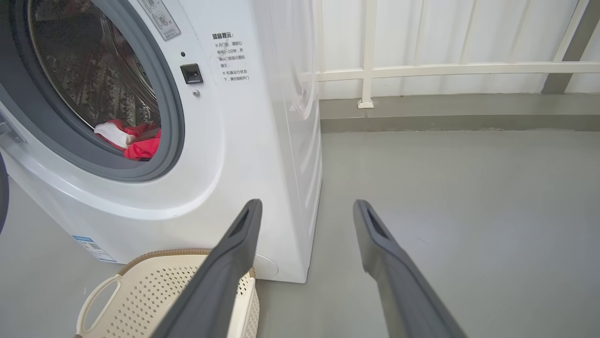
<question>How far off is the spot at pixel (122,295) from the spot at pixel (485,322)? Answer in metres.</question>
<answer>0.669</answer>
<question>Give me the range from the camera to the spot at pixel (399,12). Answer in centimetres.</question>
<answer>91.6</answer>
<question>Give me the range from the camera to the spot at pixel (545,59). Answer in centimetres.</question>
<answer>90.5</answer>
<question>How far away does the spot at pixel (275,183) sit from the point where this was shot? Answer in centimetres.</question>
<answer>32.2</answer>
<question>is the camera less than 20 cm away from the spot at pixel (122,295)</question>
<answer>No</answer>
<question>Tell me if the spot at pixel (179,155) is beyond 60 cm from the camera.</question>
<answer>No</answer>
